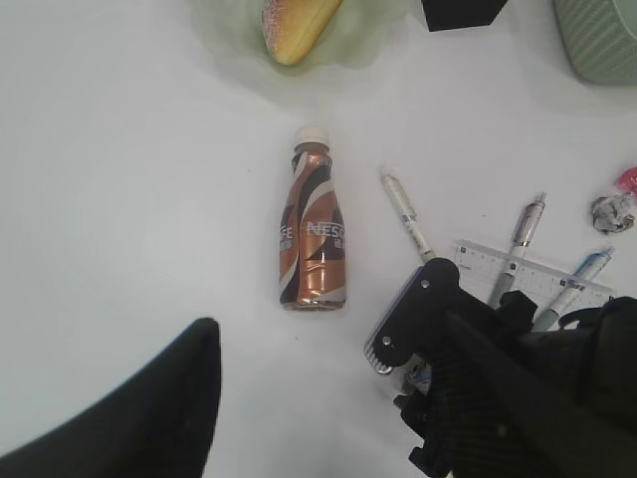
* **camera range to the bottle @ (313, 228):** 16.0 inches
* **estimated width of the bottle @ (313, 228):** 2.0 inches
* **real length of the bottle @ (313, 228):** 6.5 inches
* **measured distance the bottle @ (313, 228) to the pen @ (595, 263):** 11.2 inches
